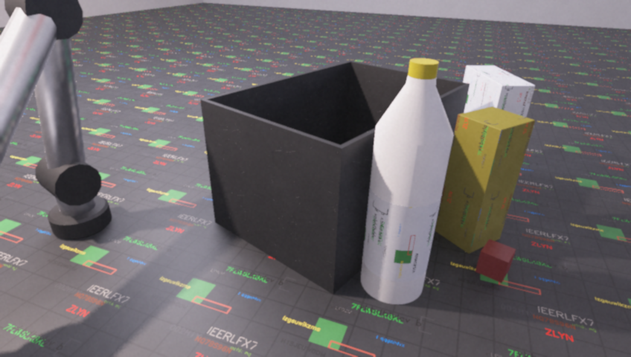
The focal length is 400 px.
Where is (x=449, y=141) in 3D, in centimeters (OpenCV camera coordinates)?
(14.7, -4.0, 43.5)

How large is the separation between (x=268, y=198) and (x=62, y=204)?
339 mm

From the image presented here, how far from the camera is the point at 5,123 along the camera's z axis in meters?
0.44

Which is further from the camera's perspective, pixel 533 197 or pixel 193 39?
pixel 193 39

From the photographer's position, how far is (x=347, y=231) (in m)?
0.52

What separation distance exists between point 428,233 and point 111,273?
1.466ft

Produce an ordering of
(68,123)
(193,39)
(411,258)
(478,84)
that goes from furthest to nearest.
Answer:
(193,39) > (478,84) > (68,123) > (411,258)

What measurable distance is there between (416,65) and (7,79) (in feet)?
1.51

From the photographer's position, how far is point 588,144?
1.03 metres

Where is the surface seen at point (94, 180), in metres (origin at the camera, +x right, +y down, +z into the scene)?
(-0.350, 0.003, 0.629)

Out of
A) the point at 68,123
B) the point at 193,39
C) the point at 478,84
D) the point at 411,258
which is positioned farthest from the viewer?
the point at 193,39

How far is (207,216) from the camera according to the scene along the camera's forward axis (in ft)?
2.31

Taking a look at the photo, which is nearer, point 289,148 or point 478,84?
point 289,148

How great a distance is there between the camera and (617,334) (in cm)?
49.7

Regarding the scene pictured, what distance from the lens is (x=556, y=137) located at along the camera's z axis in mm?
1077

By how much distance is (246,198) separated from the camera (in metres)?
0.60

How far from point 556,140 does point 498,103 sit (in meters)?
0.47

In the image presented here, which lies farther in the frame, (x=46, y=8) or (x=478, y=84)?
(x=478, y=84)

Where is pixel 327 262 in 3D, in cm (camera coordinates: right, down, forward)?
(1.6, 11.3, 52.9)

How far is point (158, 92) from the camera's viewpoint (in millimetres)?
1359

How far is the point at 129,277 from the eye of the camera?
1.861ft

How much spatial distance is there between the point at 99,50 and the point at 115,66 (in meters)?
0.40

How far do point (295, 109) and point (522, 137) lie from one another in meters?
0.39
